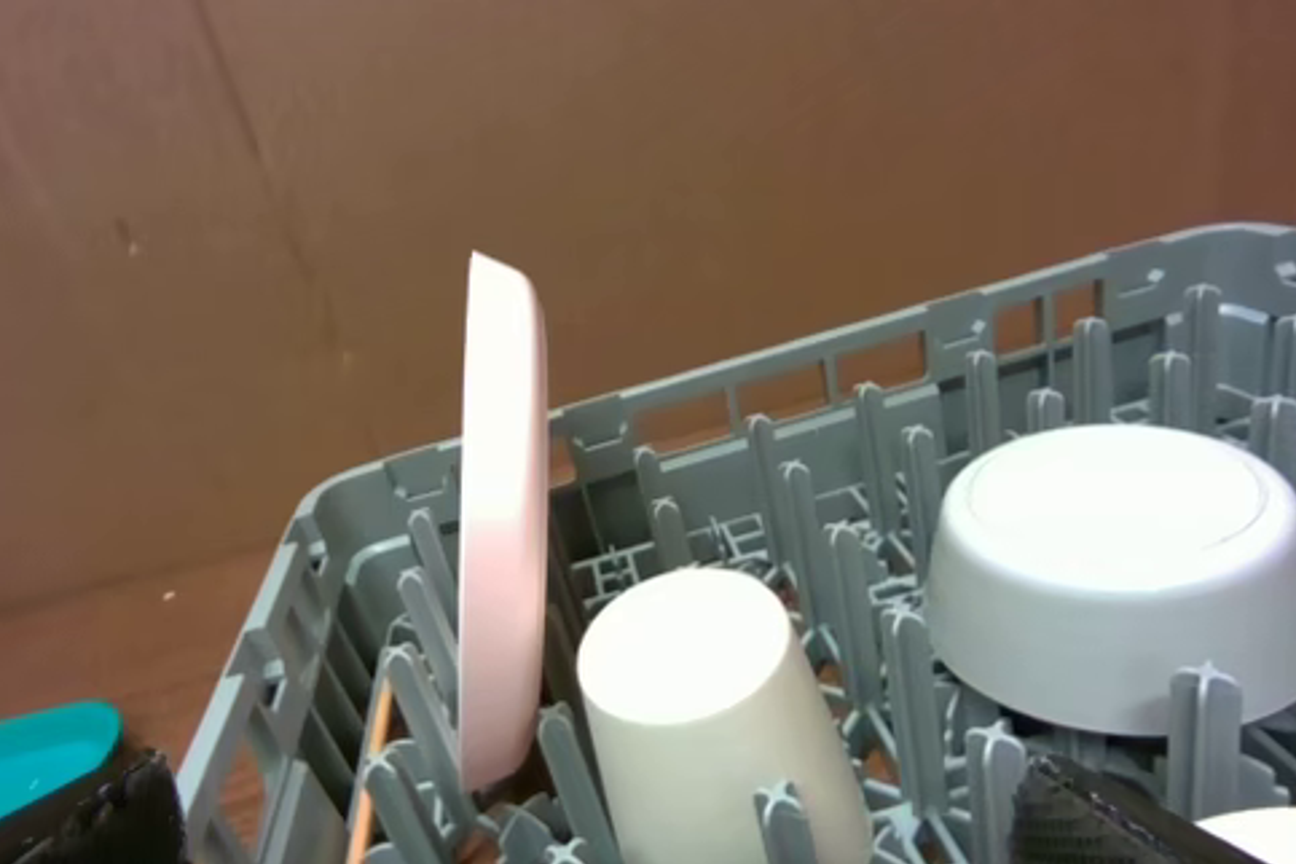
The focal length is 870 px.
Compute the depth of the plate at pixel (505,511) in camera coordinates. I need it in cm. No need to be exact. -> 23 centimeters
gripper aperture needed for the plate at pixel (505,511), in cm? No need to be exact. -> 2 centimeters
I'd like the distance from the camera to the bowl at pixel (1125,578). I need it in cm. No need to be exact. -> 24 centimeters
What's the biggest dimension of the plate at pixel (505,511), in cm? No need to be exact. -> 15 centimeters
